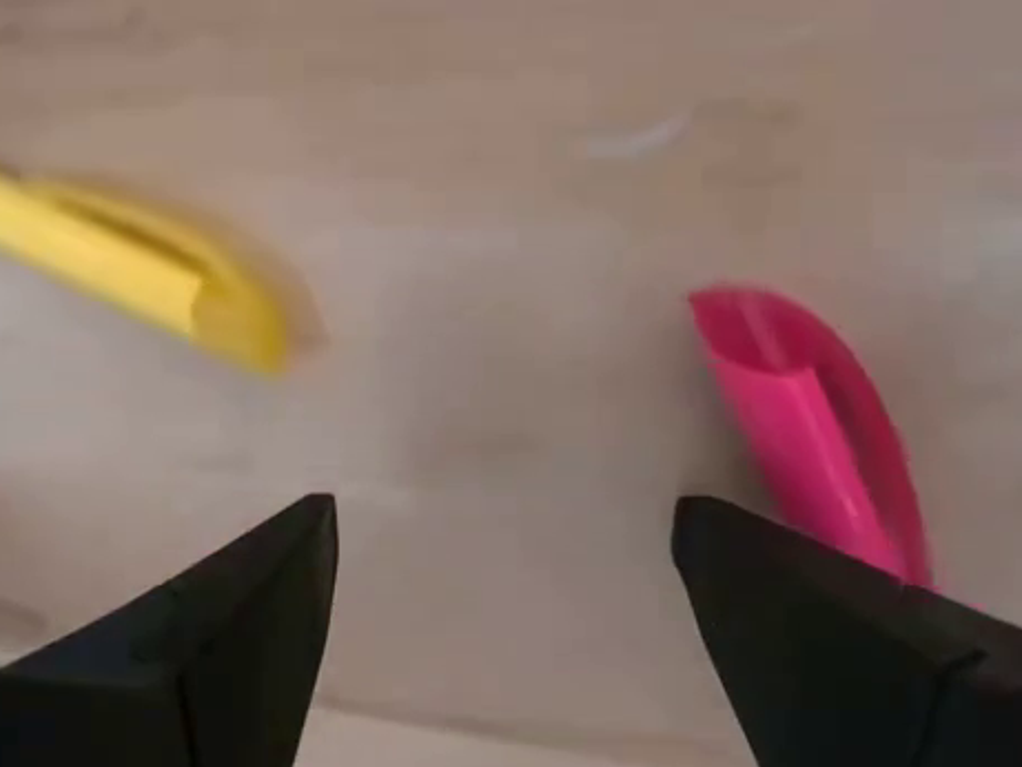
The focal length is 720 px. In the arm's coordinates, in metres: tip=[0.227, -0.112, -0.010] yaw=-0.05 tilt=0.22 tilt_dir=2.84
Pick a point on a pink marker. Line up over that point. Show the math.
Pink marker: at (816, 428)
Where the gripper would land: (529, 490)
Gap right in the picture ≈ 0.040 m
Gap up in the picture ≈ 0.018 m
Picture right, in the arm's axes = (cos(yaw), sin(yaw)) = (cos(-0.05), sin(-0.05)) = (0.999, -0.050)
Picture up, in the arm's axes = (-sin(yaw), cos(yaw)) = (0.050, 0.999)
Move = gap right * picture right + gap up * picture up = 0.040 * (0.999, -0.050) + 0.018 * (0.050, 0.999) = (0.041, 0.016) m
Target = tip + move = (0.227, -0.112) + (0.041, 0.016) = (0.268, -0.096) m
Length of the move = sqrt(0.041^2 + 0.016^2) = 0.044 m
Lined up before the move (within 0.02 m)? 0.044 >= 0.02, so no
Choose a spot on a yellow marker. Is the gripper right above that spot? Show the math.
Yellow marker: at (27, 220)
Where the gripper would land: (529, 490)
Gap right in the picture ≈ -0.085 m
Gap up in the picture ≈ 0.045 m
Picture right, in the arm's axes = (cos(yaw), sin(yaw)) = (cos(-0.05), sin(-0.05)) = (0.999, -0.050)
Picture up, in the arm's axes = (-sin(yaw), cos(yaw)) = (0.050, 0.999)
Move = gap right * picture right + gap up * picture up = -0.085 * (0.999, -0.050) + 0.045 * (0.050, 0.999) = (-0.083, 0.049) m
Target = tip + move = (0.227, -0.112) + (-0.083, 0.049) = (0.144, -0.063) m
Length of the move = sqrt((-0.083)^2 + 0.049^2) = 0.096 m
Lined up (within 0.02 m)? 0.096 >= 0.02, so no
